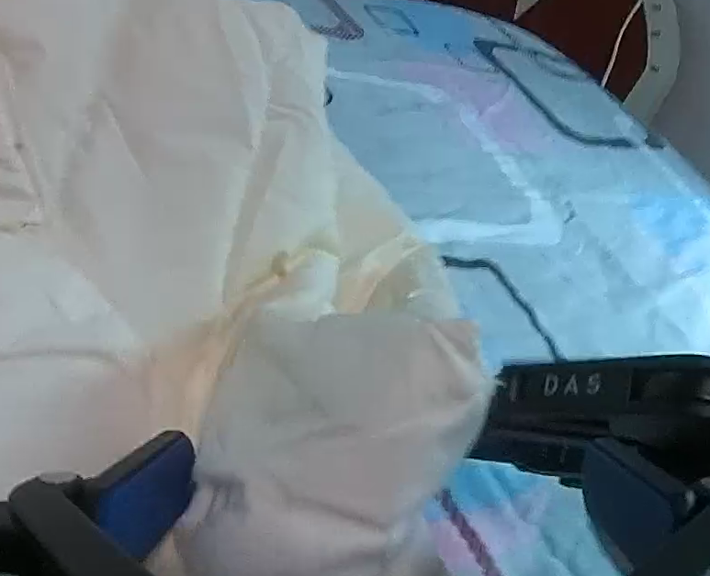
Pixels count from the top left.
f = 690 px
which one closer to camera, the point at <526, 14> or the point at <549, 151>?
the point at <549, 151>
Which has the larger depth value, the point at <640, 116> or the point at <540, 312>?
the point at <640, 116>
How far does the camera sit from the point at <436, 136>?
57.9 centimetres
Estimate depth: the point at <533, 223>.
52.8 centimetres
Guess how far the point at <563, 46> is from the lens.
123.1 centimetres
